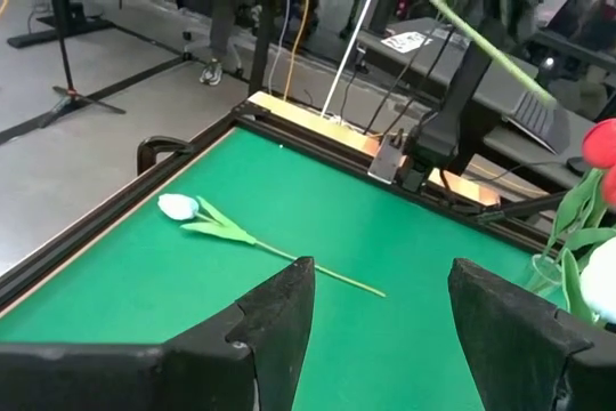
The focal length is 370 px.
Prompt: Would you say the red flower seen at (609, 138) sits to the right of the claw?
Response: Yep.

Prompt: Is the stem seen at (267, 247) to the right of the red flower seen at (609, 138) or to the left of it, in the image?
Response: Left.

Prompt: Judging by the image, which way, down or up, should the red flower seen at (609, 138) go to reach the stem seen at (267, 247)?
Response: Down.

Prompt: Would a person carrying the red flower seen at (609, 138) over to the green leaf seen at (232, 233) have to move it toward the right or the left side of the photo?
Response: Left.

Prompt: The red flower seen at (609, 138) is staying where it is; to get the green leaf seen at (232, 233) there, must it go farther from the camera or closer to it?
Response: Closer.

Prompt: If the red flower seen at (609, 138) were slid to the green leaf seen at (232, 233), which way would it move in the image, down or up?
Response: Down.

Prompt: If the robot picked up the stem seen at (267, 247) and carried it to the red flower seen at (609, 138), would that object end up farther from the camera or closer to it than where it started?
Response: Closer.

